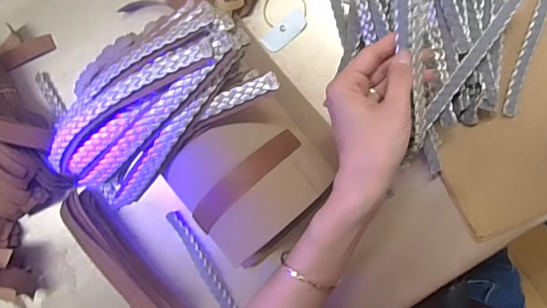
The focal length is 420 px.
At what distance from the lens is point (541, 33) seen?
0.350 m

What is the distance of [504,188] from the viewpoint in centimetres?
37.3

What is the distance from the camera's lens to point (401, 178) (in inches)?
15.77

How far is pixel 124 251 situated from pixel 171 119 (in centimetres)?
19.8

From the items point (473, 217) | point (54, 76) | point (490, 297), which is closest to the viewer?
point (473, 217)

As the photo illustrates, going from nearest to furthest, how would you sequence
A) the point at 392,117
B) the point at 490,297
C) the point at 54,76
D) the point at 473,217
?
the point at 392,117, the point at 473,217, the point at 490,297, the point at 54,76

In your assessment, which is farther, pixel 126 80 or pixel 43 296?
pixel 43 296

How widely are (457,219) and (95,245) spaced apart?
0.358m

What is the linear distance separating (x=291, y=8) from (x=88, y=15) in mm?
221

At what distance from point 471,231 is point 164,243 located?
1.013 feet

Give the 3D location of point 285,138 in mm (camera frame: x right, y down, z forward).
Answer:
(12, -14, 370)

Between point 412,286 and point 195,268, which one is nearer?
point 412,286

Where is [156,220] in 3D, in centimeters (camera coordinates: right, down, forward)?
(-11.8, 6.7, 46.6)

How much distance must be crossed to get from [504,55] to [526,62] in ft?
0.064

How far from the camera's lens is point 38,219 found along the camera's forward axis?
50.2 cm

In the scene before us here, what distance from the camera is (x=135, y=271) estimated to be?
17.81 inches

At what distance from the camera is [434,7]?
13.52 inches

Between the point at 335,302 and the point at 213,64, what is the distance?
0.266m

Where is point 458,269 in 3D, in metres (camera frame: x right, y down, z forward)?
(0.179, 0.110, 0.393)

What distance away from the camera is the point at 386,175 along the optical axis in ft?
0.971

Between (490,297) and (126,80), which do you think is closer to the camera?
(126,80)

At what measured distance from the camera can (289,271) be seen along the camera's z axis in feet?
1.092

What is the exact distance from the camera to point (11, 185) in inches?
18.14
